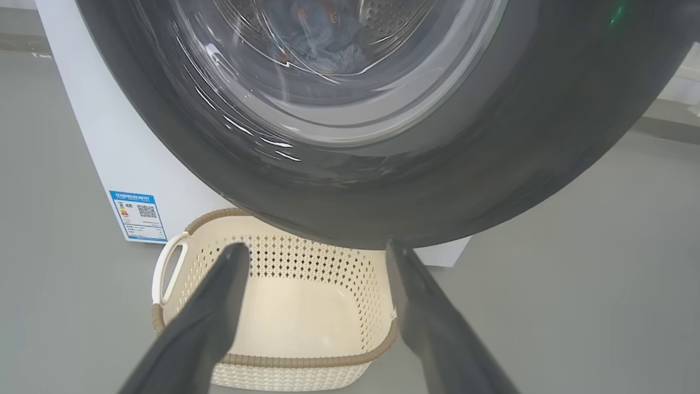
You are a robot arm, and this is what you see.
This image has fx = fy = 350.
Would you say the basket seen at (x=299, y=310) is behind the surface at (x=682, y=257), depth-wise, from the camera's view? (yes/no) No.
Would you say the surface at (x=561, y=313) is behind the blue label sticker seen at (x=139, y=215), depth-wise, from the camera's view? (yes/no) Yes.
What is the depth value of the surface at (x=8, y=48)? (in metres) 0.869
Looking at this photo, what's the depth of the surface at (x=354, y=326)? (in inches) 21.0
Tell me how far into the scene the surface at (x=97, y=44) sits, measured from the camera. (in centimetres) 32.0
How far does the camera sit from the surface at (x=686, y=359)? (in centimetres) 57.5
